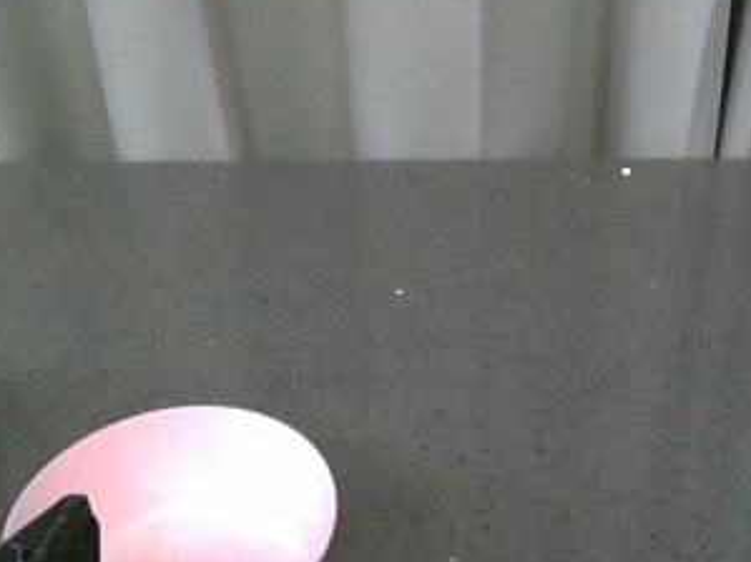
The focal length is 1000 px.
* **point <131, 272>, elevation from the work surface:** 0.0 centimeters.
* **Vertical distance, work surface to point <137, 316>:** 0.0 centimeters.
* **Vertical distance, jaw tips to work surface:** 23.4 centimeters.
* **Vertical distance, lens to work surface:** 30.7 centimeters.
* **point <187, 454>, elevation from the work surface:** 2.7 centimeters.
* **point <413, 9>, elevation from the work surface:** 11.1 centimeters.
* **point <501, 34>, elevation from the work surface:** 9.6 centimeters.
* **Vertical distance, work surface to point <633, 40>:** 9.1 centimeters.
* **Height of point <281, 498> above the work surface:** 1.8 centimeters.
